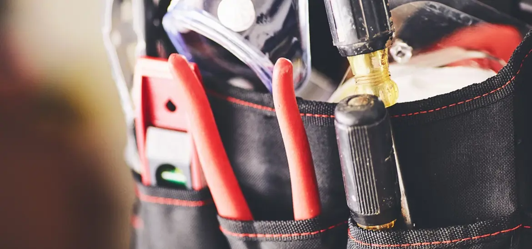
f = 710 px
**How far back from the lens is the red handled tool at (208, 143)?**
Depth: 17.5 inches.

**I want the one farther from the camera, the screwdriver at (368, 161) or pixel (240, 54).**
Pixel (240, 54) is deeper.

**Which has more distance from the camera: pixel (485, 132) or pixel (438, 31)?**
Pixel (438, 31), it's more distant.

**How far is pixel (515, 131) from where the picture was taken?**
Its depth is about 16.8 inches.

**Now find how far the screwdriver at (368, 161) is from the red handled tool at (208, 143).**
Straight line: 4.4 inches.

